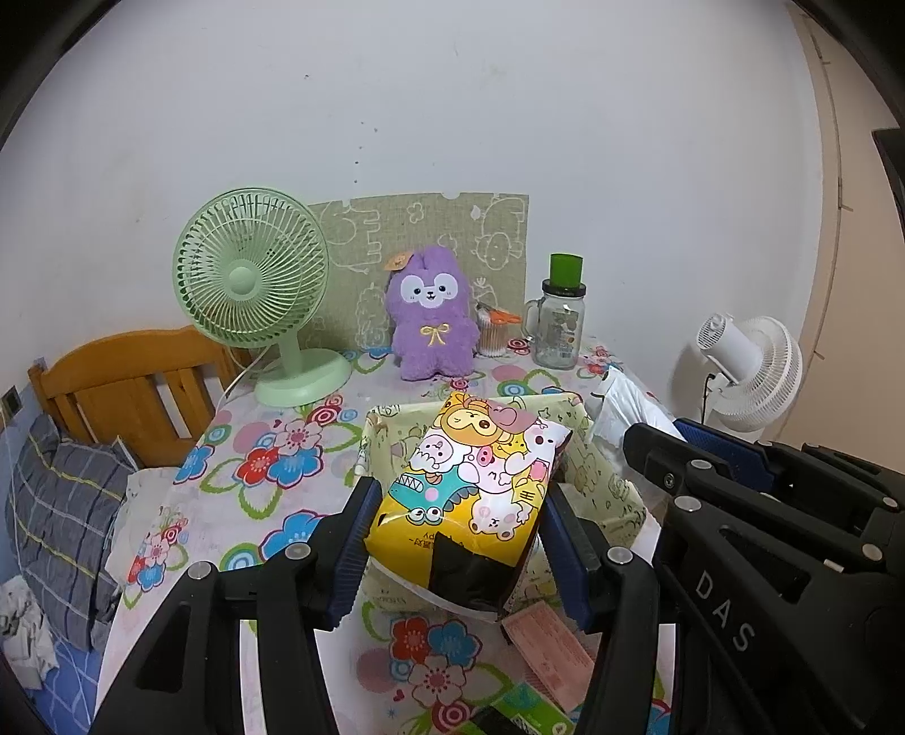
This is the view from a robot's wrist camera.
[request] which direction in depth does the green desk fan travel to get to the purple plush toy: farther from the camera or closer to it?
[reply] Farther.
[request] The purple plush toy narrower than 280 mm? (Y/N)
[reply] Y.
[request] To get to the green desk fan in this view, which way must the purple plush toy slide, left or right?
[reply] Left.
